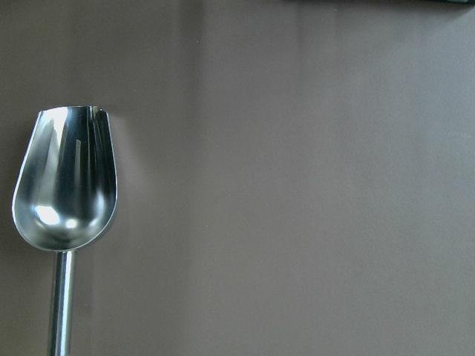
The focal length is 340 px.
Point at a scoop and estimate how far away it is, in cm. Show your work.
Pixel: (65, 182)
Edges: (12, 214), (96, 237)
Size in pixels = √((96 − 12)² + (237 − 214)²) = 87 px
Physical size ≈ 7.7 cm
Depth = focal length × physical size ÷ size in pixels = 340 × 7.7 ÷ 87 = 30.1 cm
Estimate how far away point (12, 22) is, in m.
0.36
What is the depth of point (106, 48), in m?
0.36
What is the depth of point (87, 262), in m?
0.35
